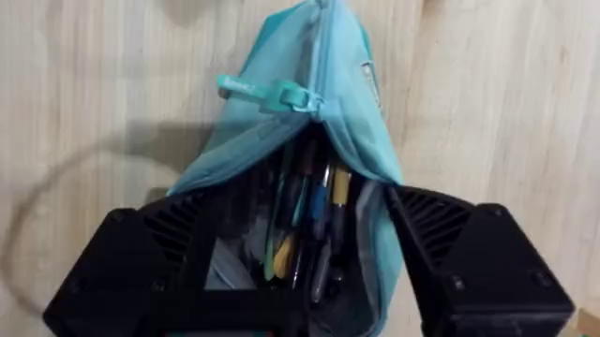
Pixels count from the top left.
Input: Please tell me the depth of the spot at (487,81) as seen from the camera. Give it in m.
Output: Close to 0.295 m.
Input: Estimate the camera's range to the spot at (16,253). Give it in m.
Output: Approximately 0.230 m.
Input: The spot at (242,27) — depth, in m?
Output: About 0.244 m.
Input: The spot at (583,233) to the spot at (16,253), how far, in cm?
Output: 48.5 cm
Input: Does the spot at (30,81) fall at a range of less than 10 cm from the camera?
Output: No
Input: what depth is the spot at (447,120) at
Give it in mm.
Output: 291 mm.
